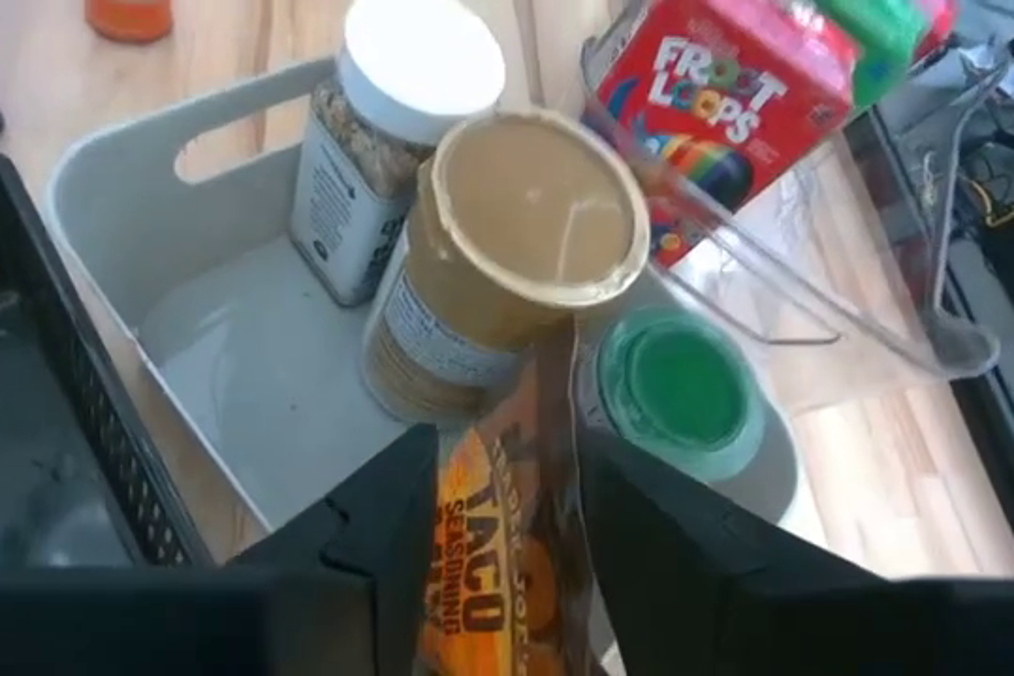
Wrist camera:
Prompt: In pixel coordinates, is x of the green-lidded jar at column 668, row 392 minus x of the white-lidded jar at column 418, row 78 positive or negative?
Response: positive

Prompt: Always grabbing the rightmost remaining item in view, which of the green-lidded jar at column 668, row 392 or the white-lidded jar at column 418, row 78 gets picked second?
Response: the white-lidded jar

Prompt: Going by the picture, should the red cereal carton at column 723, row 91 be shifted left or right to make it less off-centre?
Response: left

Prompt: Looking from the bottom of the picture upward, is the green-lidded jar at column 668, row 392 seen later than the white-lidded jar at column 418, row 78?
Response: no

